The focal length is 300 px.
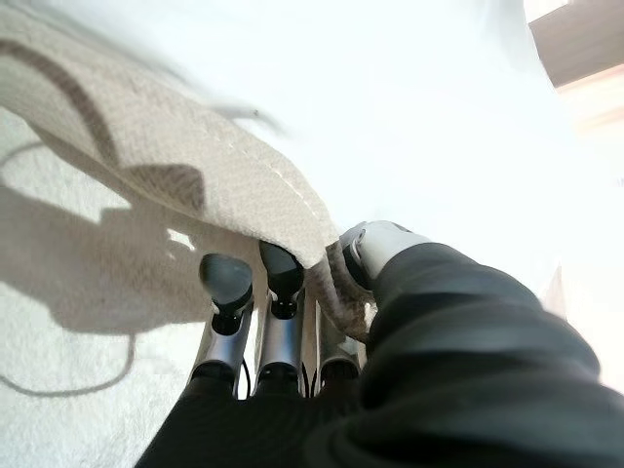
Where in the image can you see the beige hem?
[195,166]

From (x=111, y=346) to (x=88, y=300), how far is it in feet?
0.106

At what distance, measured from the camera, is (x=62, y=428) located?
0.613ft

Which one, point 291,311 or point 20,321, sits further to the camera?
point 20,321

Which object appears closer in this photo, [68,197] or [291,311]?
[291,311]

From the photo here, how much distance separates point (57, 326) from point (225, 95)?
0.597 feet

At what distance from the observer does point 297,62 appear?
0.835 feet

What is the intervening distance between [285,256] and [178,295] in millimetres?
129

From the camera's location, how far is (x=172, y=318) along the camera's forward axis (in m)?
0.195

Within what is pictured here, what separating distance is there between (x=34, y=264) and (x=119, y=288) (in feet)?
0.165

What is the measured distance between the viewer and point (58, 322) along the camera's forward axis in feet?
0.617

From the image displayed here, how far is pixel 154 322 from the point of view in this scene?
7.62 inches

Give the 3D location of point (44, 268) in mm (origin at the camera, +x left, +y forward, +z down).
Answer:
(163, 185, 21)

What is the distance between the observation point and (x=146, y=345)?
7.58 inches

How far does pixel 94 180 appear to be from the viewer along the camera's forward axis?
0.187 meters

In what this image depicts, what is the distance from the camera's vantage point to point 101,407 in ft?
0.616

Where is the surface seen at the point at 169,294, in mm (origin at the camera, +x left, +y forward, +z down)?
(89, 192, 38)
